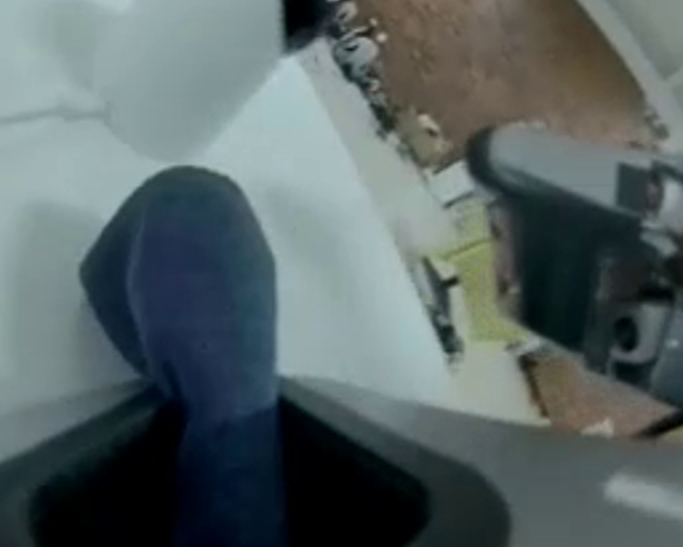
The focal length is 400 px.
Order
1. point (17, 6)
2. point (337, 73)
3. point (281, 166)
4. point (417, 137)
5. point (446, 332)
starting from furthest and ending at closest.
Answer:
point (417, 137) → point (337, 73) → point (446, 332) → point (281, 166) → point (17, 6)

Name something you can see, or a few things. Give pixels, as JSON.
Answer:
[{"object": "cloth", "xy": [193, 305]}]

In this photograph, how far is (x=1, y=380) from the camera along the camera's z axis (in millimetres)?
81

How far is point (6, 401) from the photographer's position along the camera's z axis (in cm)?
8.1

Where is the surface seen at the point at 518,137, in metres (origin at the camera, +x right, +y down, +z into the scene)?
(0.081, -0.056, 0.175)

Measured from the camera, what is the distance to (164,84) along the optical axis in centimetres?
13.8

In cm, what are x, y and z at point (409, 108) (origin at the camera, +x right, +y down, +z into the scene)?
(79.1, -172.2, 420.0)

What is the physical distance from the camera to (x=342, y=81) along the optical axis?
3409 millimetres

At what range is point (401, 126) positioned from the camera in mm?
4070

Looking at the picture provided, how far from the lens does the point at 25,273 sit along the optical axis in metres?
0.094

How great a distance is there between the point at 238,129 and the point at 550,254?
185 millimetres

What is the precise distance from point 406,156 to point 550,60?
6.187ft

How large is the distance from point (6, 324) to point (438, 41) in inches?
197.29

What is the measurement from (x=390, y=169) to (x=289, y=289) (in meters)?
3.259

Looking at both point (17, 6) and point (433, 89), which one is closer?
point (17, 6)

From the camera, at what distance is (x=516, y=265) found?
21.6 cm

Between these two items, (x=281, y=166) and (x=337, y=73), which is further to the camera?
(x=337, y=73)

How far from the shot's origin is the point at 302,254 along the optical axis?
23.5 cm
